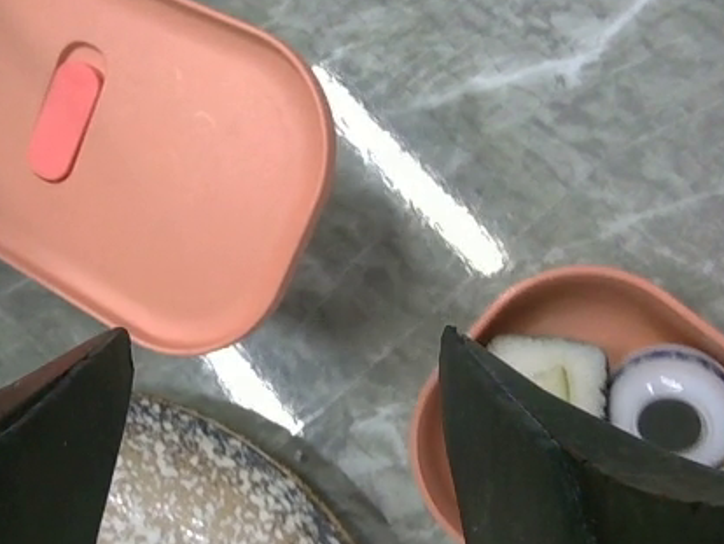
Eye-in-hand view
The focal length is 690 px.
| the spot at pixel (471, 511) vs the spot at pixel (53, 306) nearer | the spot at pixel (471, 511) |
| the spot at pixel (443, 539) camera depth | 265 mm |
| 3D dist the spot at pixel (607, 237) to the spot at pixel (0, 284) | 272 mm |
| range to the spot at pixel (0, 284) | 319 mm |
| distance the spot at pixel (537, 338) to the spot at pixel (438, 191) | 74 mm |
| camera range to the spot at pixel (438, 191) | 281 mm |
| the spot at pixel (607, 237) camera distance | 266 mm |
